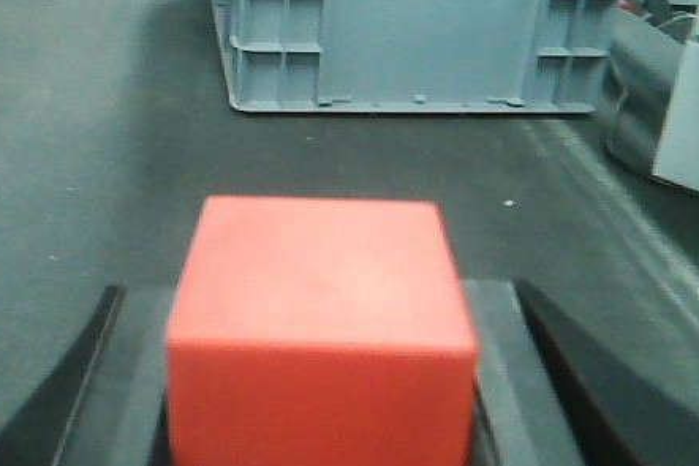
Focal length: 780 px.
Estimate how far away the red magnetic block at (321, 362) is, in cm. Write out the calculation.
Real size ≈ 3.2 cm
Edges: (168, 362), (473, 362)
Apparent size = 473 − 168 = 305 px
Depth = focal length × real size / apparent size = 780 × 3.2 / 305 = 8.2 cm
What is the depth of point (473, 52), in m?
0.800
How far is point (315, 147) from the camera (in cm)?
73.9
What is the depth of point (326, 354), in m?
0.081
